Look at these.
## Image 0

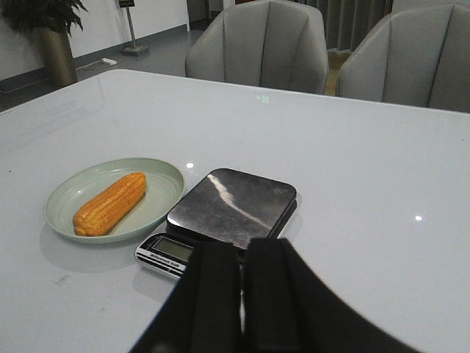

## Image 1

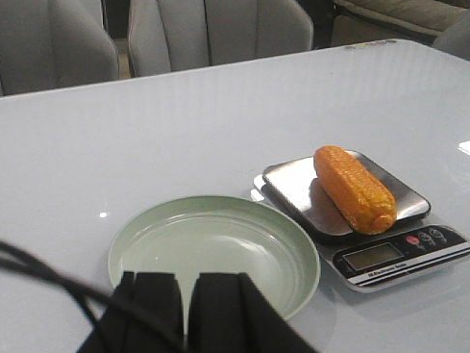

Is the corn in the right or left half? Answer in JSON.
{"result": "right"}
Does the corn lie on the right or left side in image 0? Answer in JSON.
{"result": "left"}
